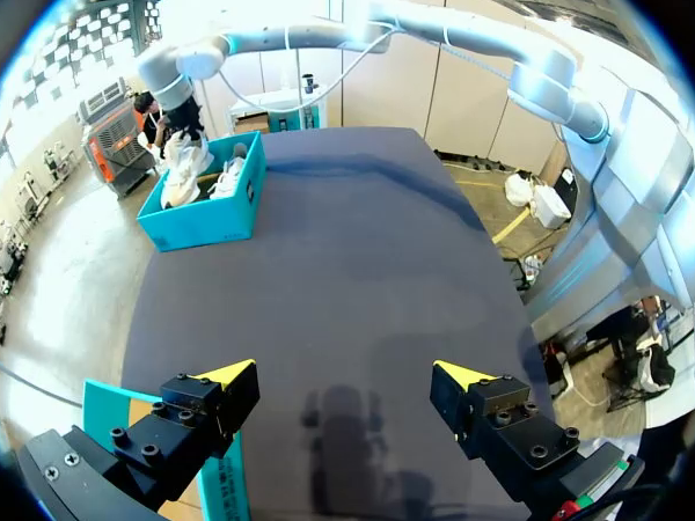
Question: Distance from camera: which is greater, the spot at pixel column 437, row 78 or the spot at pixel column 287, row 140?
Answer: The spot at pixel column 437, row 78.

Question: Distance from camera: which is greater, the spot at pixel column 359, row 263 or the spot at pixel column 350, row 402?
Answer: The spot at pixel column 359, row 263.

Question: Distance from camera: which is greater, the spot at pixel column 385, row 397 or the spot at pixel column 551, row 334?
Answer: The spot at pixel column 551, row 334.

